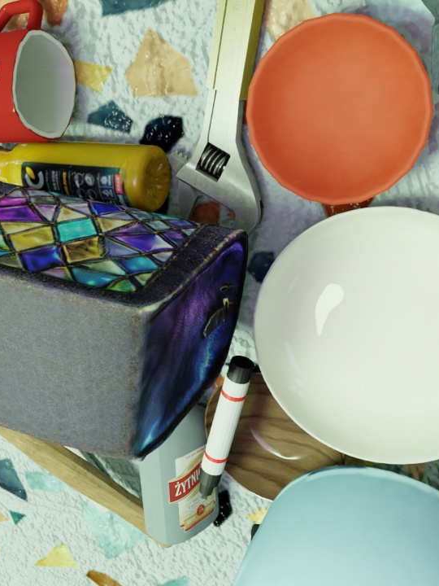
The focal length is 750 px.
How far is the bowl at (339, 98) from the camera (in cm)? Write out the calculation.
Edges: (339, 13), (339, 206)
Physical size ≈ 12.9 cm
Size in pixels = 206 - 13 = 193 px
Depth = focal length × physical size / size in pixels = 750 × 12.9 / 193 = 50.1 cm
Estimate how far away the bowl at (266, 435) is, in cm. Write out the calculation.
Edges: (216, 388), (303, 474)
Physical size ≈ 10.0 cm
Size in pixels = √((303 - 216)² + (474 - 388)²) = 122 px
Depth = focal length × physical size / size in pixels = 750 × 10.0 / 122 = 61.5 cm
